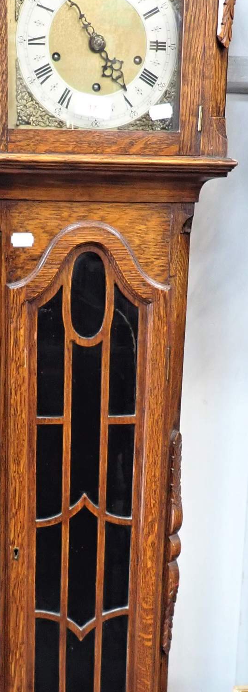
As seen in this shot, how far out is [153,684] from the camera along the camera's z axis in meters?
1.65

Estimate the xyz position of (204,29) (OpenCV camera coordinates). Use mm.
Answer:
(119, -470, 1491)

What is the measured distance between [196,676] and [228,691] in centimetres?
9

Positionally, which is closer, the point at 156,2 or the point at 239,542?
the point at 156,2

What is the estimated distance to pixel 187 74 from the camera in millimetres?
1495

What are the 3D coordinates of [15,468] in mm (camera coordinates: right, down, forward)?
(-177, 199, 1563)

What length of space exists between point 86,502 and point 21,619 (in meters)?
0.23

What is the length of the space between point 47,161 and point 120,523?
605 millimetres

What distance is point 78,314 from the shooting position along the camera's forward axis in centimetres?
155

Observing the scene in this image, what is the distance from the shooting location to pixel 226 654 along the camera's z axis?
2.04 m

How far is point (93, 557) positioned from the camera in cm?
162

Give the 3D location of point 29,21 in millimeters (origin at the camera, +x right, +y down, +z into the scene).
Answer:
(-141, -479, 1470)

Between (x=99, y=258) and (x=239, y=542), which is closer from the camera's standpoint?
(x=99, y=258)

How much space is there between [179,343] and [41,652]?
0.58 metres

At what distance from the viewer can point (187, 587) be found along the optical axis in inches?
79.0

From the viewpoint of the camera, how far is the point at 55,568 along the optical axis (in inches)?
63.5

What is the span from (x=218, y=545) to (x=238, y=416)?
0.28m

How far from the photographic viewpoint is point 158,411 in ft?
5.19

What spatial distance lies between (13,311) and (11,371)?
96 mm

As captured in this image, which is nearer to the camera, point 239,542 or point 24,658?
point 24,658

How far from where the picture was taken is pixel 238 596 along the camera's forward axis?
2.03 metres
